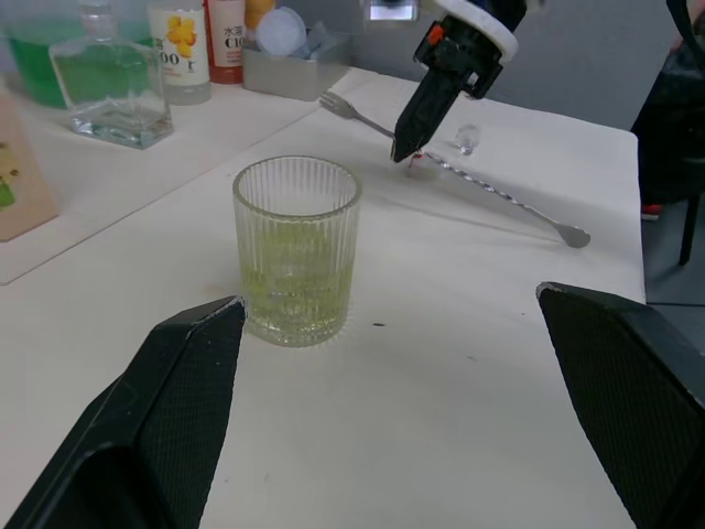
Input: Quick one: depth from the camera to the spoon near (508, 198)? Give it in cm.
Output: about 42.2 centimetres
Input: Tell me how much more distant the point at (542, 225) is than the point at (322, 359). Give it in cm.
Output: about 13.5 centimetres
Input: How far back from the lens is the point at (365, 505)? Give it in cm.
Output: about 19.4 centimetres
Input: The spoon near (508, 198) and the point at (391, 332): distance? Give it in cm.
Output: about 21.9 centimetres
